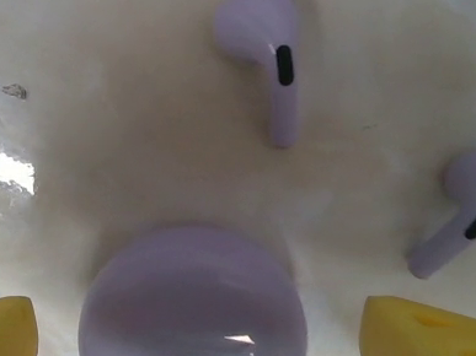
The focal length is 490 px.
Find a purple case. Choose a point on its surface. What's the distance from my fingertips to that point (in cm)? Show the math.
Where the fingertips would meet: at (199, 320), depth ≈ 9.3 cm
Purple case: at (193, 336), depth ≈ 9.7 cm
Forward = object depth - fingertip depth = 9.7 - 9.3 = 0.4 cm
Right of the fingertips ≈ -0.1 cm
Down from the fingertips ≈ 0.5 cm
Distance = sqrt(forward^2 + right^2 + down^2) = sqrt(0.4^2 + (-0.1)^2 + 0.5^2) = 0.6 cm
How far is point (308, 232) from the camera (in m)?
0.11
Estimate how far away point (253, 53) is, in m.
0.10
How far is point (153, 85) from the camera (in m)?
0.10
